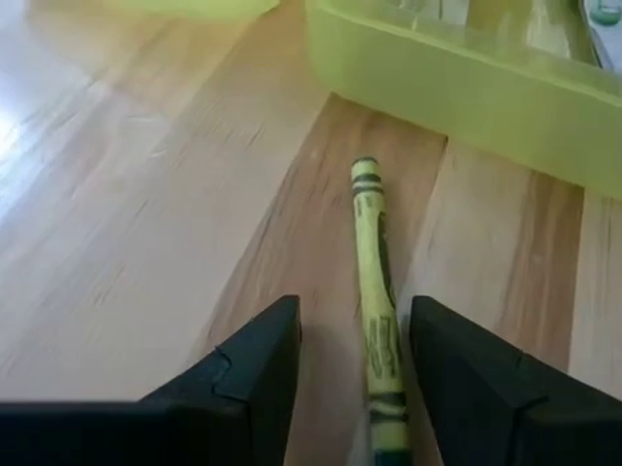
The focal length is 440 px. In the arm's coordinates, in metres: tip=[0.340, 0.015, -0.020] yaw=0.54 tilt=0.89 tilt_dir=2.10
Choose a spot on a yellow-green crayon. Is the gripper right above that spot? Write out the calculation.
Yellow-green crayon: pixel (374, 303)
Going straight down, the gripper lands at: (360, 320)
Error right in the image ≈ 0.002 m
Error up in the image ≈ 0.000 m
Image right, in the arm's axes = (cos(yaw), sin(yaw)) = (cos(0.54), sin(0.54)) = (0.858, 0.514)
Image up, in the arm's axes = (-sin(yaw), cos(yaw)) = (-0.514, 0.858)
Move = error right × image right + error up × image up = 0.002 × (0.858, 0.514) + 0.000 × (-0.514, 0.858) = (0.002, 0.001) m
Target = tip + move = (0.340, 0.015) + (0.002, 0.001) = (0.342, 0.016) m
Distance to move = √(0.002² + 0.001²) = 0.002 m
Lined up (within 0.02 m)? 0.002 < 0.02, so yes
